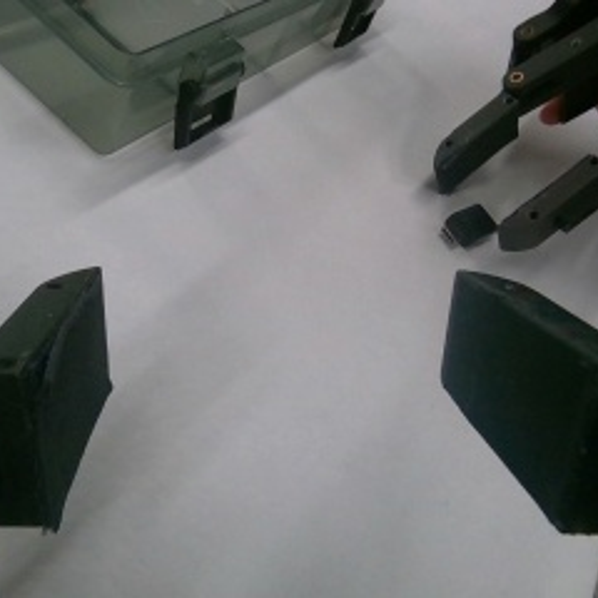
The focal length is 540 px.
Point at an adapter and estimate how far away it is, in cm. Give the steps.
Location: (467, 225)
Edge pixels: (443, 240), (490, 217)
Span in the image = √((490 − 443)² + (240 − 217)²) = 52 px
Actual span ≈ 2.2 cm
Distance from the camera = focal length × actual span ÷ span in the image = 540 × 2.2 ÷ 52 = 22.8 cm
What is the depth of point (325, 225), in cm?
19.8
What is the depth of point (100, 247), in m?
0.160
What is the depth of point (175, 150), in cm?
18.9
